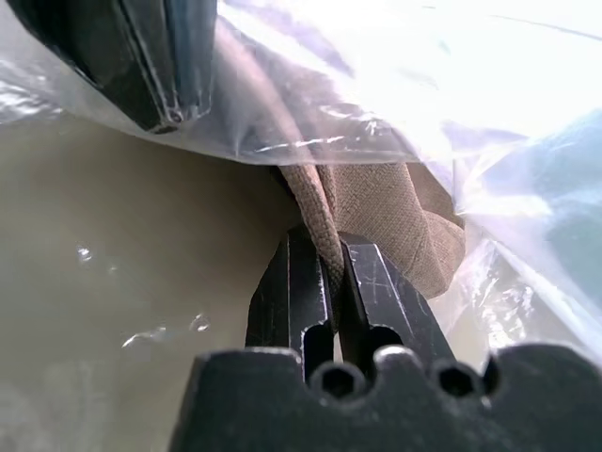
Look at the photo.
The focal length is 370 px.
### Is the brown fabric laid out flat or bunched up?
The brown fabric is bunched up and folded.

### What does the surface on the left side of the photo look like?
It is a plain, shiny greyish-beige surface with a few bright reflections.

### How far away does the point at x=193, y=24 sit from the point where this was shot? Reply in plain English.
About 2.6 in from the camera.

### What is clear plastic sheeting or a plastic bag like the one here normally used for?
It is normally used to wrap, hold or protect things.

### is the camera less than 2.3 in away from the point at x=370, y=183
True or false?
false

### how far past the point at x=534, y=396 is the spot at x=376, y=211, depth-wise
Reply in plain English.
Close to 2.2 in.

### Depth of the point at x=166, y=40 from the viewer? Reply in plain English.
Roughly 2.5 in.

